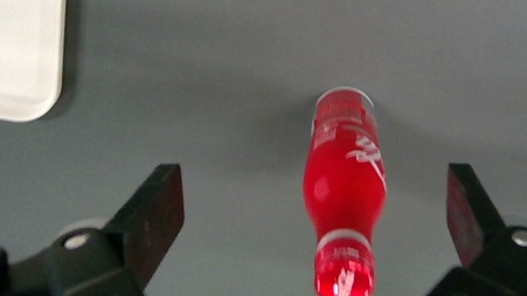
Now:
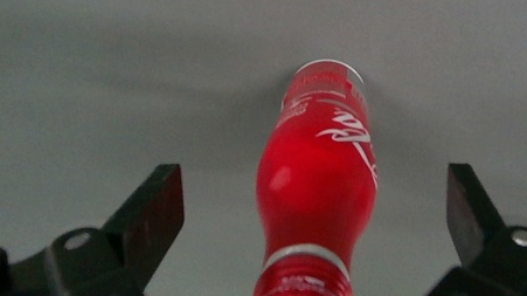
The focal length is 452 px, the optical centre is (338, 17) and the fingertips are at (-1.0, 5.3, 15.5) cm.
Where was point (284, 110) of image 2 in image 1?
[317, 131]
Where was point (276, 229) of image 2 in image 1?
[322, 222]
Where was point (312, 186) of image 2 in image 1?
[344, 192]
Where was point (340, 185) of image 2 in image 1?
[362, 191]
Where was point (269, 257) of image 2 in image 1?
[320, 240]
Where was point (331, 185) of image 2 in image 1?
[356, 190]
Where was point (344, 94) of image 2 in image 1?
[360, 119]
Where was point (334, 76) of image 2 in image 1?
[352, 104]
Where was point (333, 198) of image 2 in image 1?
[358, 200]
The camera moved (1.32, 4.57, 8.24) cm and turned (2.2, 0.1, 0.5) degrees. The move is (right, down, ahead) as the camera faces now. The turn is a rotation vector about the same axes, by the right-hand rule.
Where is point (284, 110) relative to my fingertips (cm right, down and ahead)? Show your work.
Same point in image 1: (317, 131)
Lens distortion: small
Corrected for the turn = (317, 131) rotated by (-2.2, -0.1, -0.5) degrees = (317, 150)
Disparity in y = 150 − 110 = 40 px
Pixels from centre = 150 − 17 = 133 px
Depth = (focal length × move down − pixels from centre × move ahead) ÷ disparity = (452 × 4.57 − 133 × 8.24) ÷ 40 = (2065.64 − 1095.92) ÷ 40 = 969.72 ÷ 40 = 24.2 cm
Right of the camera = (x − centre x) × depth ÷ focal length = (284 − 338) × 24.2 ÷ 452 = -2.9 cm
Down from the camera = (y − centre y) × depth ÷ focal length = (110 − 17) × 24.2 ÷ 452 = 5.0 cm
Offset = (right, down, depth) − fingertips = (-2.9, 5.0, 24.2) − (-1.0, 5.3, 15.5) = (-1.9, -0.3, 8.7) cm
Between the fingers? no
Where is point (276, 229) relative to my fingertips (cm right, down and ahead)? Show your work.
Same point in image 1: (322, 222)
Lens distortion: small
Corrected for the turn = (322, 222) rotated by (-2.2, -0.1, -0.5) degrees = (323, 243)
Disparity in x = 323 − 276 = 47 px
Pixels from centre = 323 − 338 = -15 px
Depth = (focal length × move right − pixels from centre × move ahead) ÷ disparity = (452 × 1.32 − (-15) × 8.24) ÷ 47 = (596.64 − (-123.6)) ÷ 47 = 720.24 ÷ 47 = 15.3 cm
Right of the camera = (x − centre x) × depth ÷ focal length = (276 − 338) × 15.3 ÷ 452 = -2.1 cm
Down from the camera = (y − centre y) × depth ÷ focal length = (229 − 17) × 15.3 ÷ 452 = 7.2 cm
Offset = (right, down, depth) − fingertips = (-2.1, 7.2, 15.3) − (-1.0, 5.3, 15.5) = (-1.1, 1.9, -0.2) cm
Between the fingers? no
